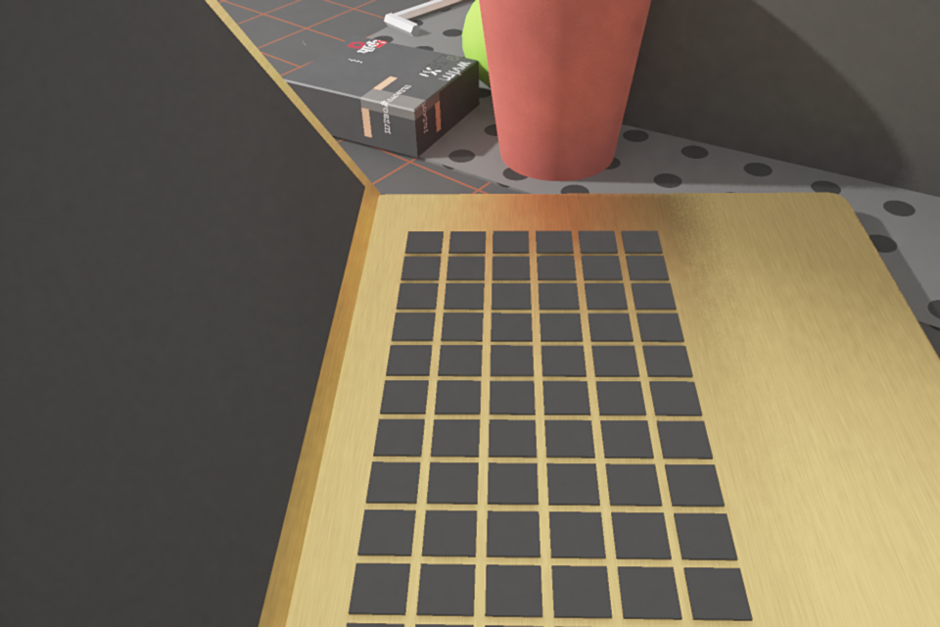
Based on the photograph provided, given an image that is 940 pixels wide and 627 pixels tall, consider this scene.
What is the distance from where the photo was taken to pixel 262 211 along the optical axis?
12.15 inches

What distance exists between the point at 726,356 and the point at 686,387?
0.081 feet

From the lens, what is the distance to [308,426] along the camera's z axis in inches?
10.96

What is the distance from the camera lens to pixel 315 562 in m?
0.247

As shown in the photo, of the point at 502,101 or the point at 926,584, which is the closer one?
the point at 926,584

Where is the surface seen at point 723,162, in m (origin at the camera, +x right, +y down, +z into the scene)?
(0.133, -0.080, 0.441)

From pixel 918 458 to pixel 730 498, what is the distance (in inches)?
2.58

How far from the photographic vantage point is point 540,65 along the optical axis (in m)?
0.384

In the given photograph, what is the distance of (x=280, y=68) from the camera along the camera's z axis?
552 millimetres

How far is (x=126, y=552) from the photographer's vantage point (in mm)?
197

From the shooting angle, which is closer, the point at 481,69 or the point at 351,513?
the point at 351,513

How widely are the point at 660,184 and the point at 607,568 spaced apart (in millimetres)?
237

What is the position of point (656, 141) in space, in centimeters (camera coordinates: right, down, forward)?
(10.2, -9.4, 46.0)

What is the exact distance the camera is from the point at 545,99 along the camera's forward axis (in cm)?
39.7

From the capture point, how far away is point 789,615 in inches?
9.05

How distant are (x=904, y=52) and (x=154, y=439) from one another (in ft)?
1.173

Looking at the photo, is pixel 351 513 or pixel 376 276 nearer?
pixel 351 513
